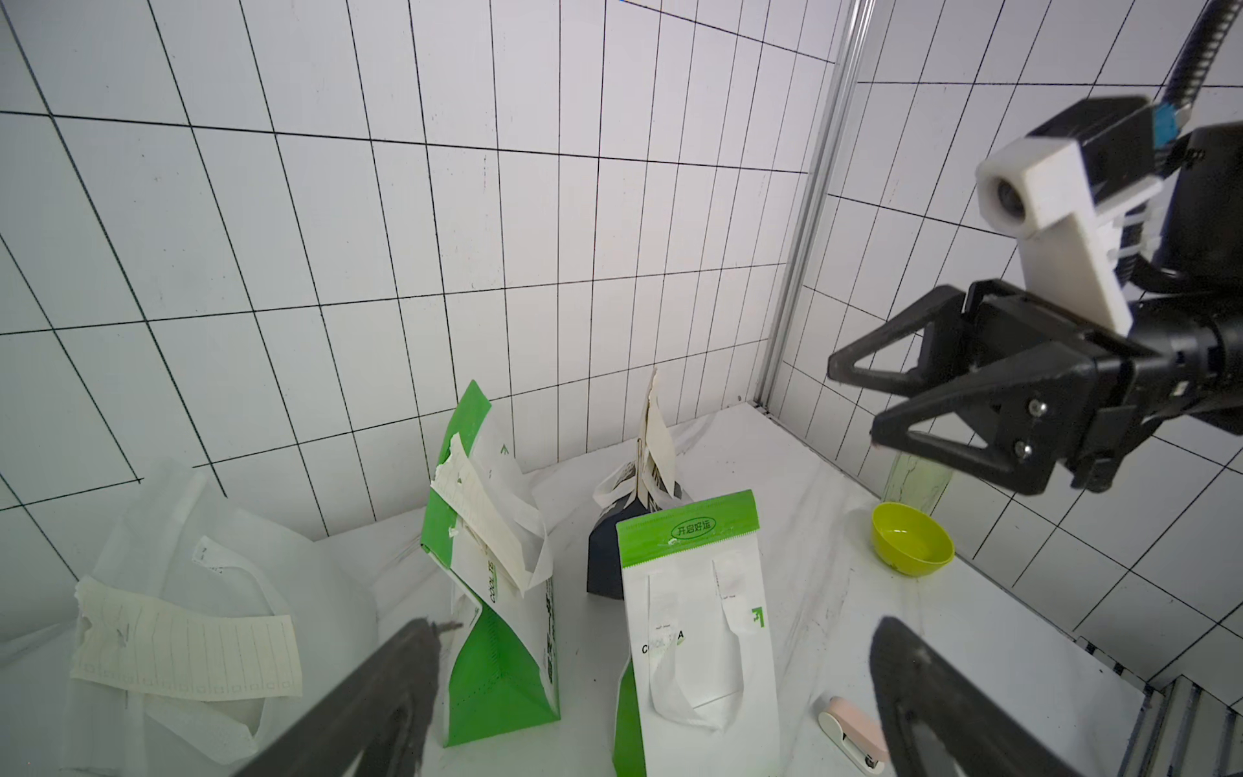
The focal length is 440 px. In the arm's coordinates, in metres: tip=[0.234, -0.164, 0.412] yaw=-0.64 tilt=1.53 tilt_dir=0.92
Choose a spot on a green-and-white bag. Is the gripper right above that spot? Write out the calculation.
Green-and-white bag: pixel (485, 535)
Spot straight below the gripper: below the picture
Gap right in the picture: about -0.108 m
Gap up in the picture: about 0.207 m
Picture right, in the arm's axes = (cos(yaw), sin(yaw)) = (cos(-0.64), sin(-0.64)) = (0.802, -0.597)
Picture up, in the arm's axes = (-sin(yaw), cos(yaw)) = (0.597, 0.802)
Move = gap right * picture right + gap up * picture up = -0.108 * (0.802, -0.597) + 0.207 * (0.597, 0.802) = (0.037, 0.230) m
Goal = tip + move = (0.234, -0.164) + (0.037, 0.230) = (0.271, 0.066) m
Length of the move = sqrt(0.037^2 + 0.230^2) = 0.233 m
Lined up (within 0.02 m)? 0.233 >= 0.02, so no
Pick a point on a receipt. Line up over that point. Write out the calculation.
Receipt: pixel (157, 649)
Spot straight below the gripper: below the picture
Gap right in the picture: about -0.271 m
Gap up in the picture: about 0.103 m
Picture right, in the arm's axes = (cos(yaw), sin(yaw)) = (cos(-0.64), sin(-0.64)) = (0.802, -0.597)
Picture up, in the arm's axes = (-sin(yaw), cos(yaw)) = (0.597, 0.802)
Move = gap right * picture right + gap up * picture up = -0.271 * (0.802, -0.597) + 0.103 * (0.597, 0.802) = (-0.156, 0.244) m
Goal = tip + move = (0.234, -0.164) + (-0.156, 0.244) = (0.078, 0.080) m
Length of the move = sqrt((-0.156)^2 + 0.244^2) = 0.290 m
Lined up before the move (within 0.02 m)? 0.290 >= 0.02, so no
